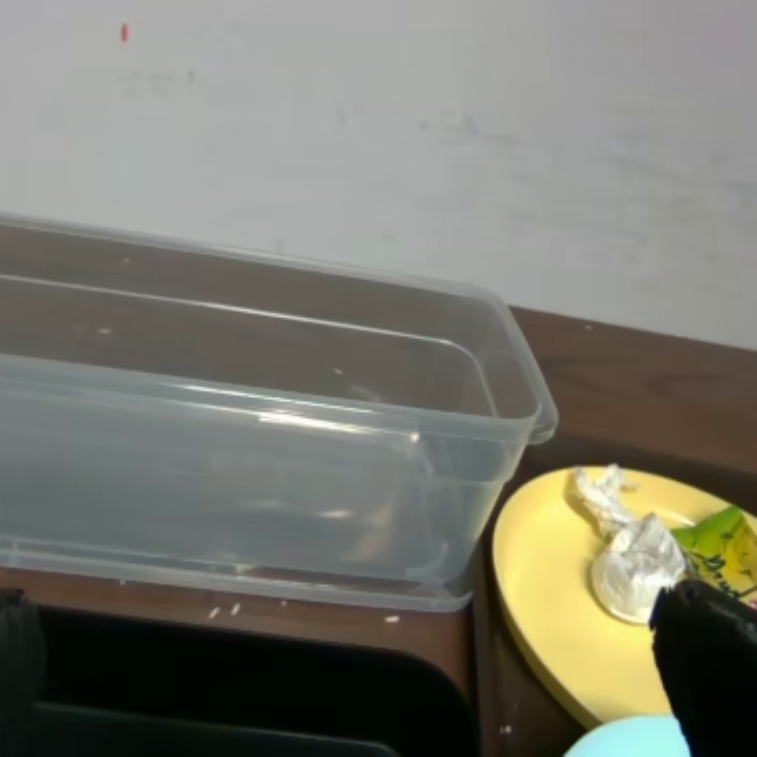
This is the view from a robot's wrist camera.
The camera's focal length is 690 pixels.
In the wrist camera image, does the gripper need to move up or down to point straight at the yellow plate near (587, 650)? -> Down
In the wrist camera image, does the gripper need to move up or down to point straight at the black tray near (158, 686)? -> Down
The yellow plate sits on which side of the fingers, left or right? -> Right
How much do the fingers need to go left or right to get in line with the black tray? Round it. -> 6 cm left
Would the gripper still be short of the yellow plate after advancing 7 cm in the direction it points? -> Yes
From the tips of the fingers, how far forward along the approach axis is the black tray? Round it. -> About 10 cm
